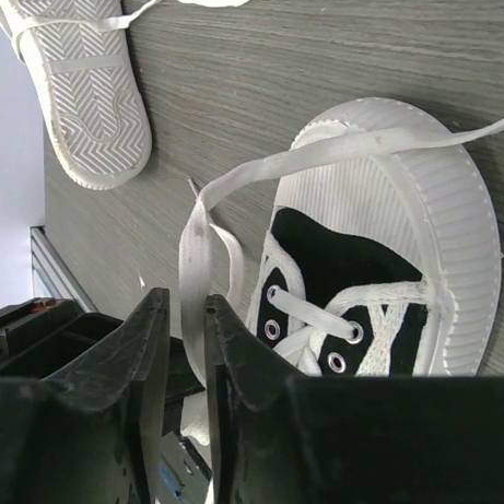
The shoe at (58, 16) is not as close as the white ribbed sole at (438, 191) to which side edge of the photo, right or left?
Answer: right
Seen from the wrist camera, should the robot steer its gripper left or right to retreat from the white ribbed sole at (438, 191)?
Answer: left
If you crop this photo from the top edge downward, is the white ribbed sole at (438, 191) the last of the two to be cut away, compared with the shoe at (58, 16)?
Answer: yes
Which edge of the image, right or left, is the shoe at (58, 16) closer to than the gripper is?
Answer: left
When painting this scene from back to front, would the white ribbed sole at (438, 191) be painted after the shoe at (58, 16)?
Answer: yes
